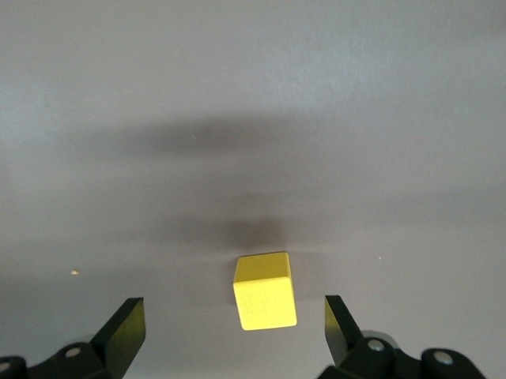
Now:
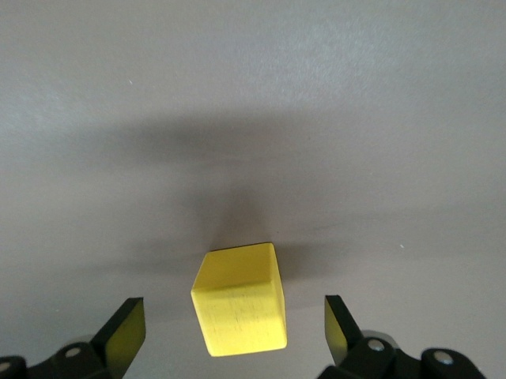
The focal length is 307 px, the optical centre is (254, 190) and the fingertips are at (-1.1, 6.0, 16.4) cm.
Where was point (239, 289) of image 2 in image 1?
[266, 283]
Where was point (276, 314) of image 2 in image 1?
[291, 300]
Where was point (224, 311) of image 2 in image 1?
[255, 298]
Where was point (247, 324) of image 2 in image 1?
[270, 308]
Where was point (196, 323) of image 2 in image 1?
[234, 306]
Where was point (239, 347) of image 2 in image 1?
[263, 323]
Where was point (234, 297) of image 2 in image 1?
[262, 288]
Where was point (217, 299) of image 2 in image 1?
[251, 290]
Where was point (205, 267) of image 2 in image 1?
[240, 266]
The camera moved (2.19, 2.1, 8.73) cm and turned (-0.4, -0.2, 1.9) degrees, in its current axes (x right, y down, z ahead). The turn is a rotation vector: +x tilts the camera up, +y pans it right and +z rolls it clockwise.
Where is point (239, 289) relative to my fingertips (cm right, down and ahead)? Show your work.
In image 1: (266, 283)
Lens distortion: small
With the camera's turn undone = (266, 283) rotated by (0.4, 0.2, -1.9) degrees = (270, 280)
Disparity in x = 270 - 239 = 31 px
Pixels from centre = 270 - 254 = 16 px
Depth = (focal length * move right - pixels from centre * move ahead) / disparity = (307 * 2.19 - 16 * 8.73) / 31 = (672.33 - 139.68) / 31 = 532.65 / 31 = 17.2 cm
Right of the camera = (x - centre x) * depth / focal length = (239 - 254) * 17.2 / 307 = -0.8 cm
Down from the camera = (y - centre y) * depth / focal length = (289 - 190) * 17.2 / 307 = 5.5 cm
From the fingertips = (right, down, depth) - fingertips = (-0.8, 5.5, 17.2) - (-1.1, 6.0, 16.4) = (0.3, -0.5, 0.8) cm
Is that point where the fingertips would close? maybe
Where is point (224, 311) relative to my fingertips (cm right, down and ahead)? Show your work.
In image 1: (255, 298)
Lens distortion: small
With the camera's turn undone = (255, 298) rotated by (0.4, 0.2, -1.9) degrees = (260, 295)
Disparity in x = 260 - 224 = 36 px
Pixels from centre = 260 - 254 = 6 px
Depth = (focal length * move right - pixels from centre * move ahead) / disparity = (307 * 2.19 - 6 * 8.73) / 36 = (672.33 - 52.38) / 36 = 619.95 / 36 = 17.2 cm
Right of the camera = (x - centre x) * depth / focal length = (224 - 254) * 17.2 / 307 = -1.7 cm
Down from the camera = (y - centre y) * depth / focal length = (311 - 190) * 17.2 / 307 = 6.8 cm
From the fingertips = (right, down, depth) - fingertips = (-1.7, 6.8, 17.2) - (-1.1, 6.0, 16.4) = (-0.6, 0.8, 0.8) cm
Is that point where the fingertips would close? maybe
